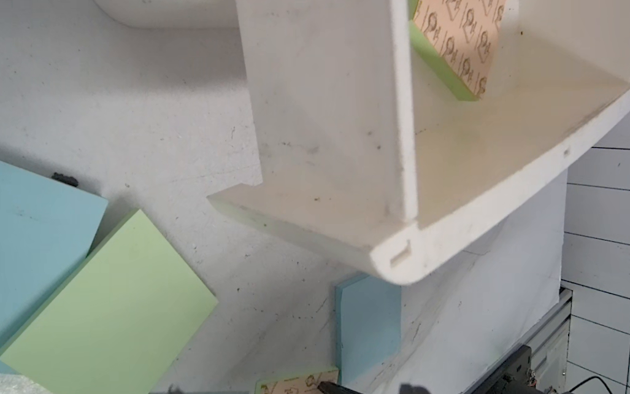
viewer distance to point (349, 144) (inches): 4.5
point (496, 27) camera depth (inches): 9.4
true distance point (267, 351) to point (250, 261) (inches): 2.5
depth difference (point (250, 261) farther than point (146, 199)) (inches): 2.1
